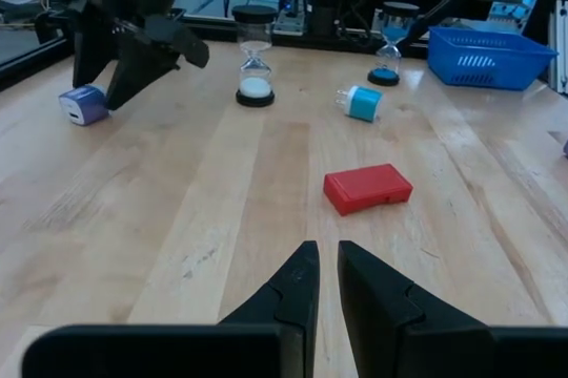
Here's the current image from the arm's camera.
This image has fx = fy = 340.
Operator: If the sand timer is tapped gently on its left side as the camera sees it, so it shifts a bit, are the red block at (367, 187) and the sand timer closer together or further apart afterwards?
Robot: closer together
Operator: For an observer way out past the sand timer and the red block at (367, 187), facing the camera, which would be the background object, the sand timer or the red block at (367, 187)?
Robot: the red block
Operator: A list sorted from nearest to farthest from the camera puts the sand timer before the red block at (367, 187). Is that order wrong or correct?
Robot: wrong
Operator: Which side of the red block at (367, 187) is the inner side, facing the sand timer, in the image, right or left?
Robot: left
